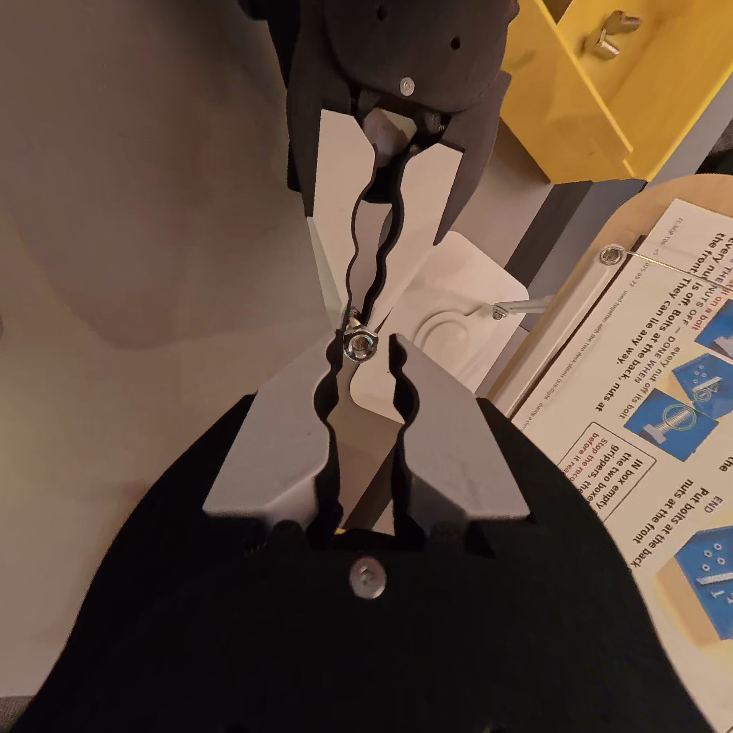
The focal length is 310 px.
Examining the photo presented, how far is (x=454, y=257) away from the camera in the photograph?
34.6 centimetres

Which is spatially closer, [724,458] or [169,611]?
[169,611]

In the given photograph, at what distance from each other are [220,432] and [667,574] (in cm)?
26.4

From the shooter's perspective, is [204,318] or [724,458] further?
[204,318]

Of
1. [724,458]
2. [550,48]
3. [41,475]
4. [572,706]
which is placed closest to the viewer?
[572,706]

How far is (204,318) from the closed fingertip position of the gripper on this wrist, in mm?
216

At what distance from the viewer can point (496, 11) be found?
0.386ft

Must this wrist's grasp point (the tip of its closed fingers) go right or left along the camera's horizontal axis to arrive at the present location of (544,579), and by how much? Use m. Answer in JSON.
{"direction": "right", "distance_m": 0.030}

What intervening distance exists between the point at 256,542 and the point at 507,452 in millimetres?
61

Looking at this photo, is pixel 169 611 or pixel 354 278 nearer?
pixel 169 611

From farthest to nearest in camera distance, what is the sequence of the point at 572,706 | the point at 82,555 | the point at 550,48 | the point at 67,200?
the point at 82,555 → the point at 67,200 → the point at 550,48 → the point at 572,706

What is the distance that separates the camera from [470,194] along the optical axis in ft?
0.48

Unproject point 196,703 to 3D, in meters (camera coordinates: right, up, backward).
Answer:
(-0.021, -0.041, -0.038)

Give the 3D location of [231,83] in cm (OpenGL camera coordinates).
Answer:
(-10.8, 22.6, -24.6)

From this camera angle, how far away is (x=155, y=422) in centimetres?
31.6

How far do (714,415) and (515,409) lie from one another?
0.10 meters

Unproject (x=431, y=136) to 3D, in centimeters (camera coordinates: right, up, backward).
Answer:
(3.0, 10.5, -14.0)

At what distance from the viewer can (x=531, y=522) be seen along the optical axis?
0.202ft

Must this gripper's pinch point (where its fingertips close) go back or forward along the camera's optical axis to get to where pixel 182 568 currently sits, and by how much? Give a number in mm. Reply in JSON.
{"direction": "back", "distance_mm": 99}

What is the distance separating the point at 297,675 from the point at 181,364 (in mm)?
320

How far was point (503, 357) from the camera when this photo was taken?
0.42 meters

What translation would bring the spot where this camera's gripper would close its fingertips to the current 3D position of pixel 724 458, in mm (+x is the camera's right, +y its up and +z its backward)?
(206, -67, -25)

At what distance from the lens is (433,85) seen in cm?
12.4

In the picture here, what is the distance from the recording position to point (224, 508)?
0.208 ft

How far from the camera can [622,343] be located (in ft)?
0.65

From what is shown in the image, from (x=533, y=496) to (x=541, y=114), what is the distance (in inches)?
13.71

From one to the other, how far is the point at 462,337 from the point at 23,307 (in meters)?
0.42
